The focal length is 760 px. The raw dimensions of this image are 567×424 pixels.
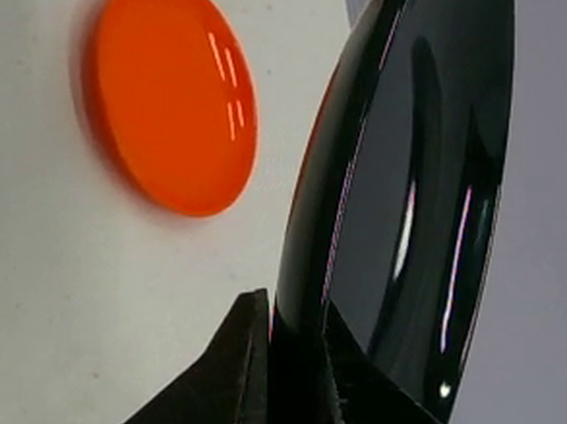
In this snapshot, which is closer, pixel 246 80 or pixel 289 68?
pixel 246 80

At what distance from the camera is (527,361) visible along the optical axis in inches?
27.36

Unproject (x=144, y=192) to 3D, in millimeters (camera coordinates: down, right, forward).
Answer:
(-12, -81, 444)

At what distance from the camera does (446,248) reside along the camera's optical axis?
222 mm

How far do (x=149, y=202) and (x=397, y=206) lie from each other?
0.275 m

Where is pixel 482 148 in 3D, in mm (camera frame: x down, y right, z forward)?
(-19, 59, 223)

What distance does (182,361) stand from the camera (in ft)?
1.493

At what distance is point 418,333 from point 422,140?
56mm

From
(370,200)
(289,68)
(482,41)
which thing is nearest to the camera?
(370,200)

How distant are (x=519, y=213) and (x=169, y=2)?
0.384 meters

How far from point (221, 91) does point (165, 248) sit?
4.60 inches

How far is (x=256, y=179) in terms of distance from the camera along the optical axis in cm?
55.0

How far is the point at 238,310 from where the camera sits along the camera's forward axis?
12.3cm

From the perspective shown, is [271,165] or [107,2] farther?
[271,165]

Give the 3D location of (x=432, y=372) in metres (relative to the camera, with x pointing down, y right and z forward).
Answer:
(0.046, 0.043, 0.220)

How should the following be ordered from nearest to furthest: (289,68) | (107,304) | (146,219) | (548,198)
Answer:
(107,304), (146,219), (289,68), (548,198)

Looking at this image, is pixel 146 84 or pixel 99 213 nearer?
pixel 99 213

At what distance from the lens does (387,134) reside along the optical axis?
17.8cm

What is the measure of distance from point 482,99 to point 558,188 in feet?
1.608

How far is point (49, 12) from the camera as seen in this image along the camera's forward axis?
397mm

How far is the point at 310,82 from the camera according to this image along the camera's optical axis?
25.27 inches

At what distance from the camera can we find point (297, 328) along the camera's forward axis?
11.6 centimetres

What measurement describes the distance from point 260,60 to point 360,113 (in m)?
0.474
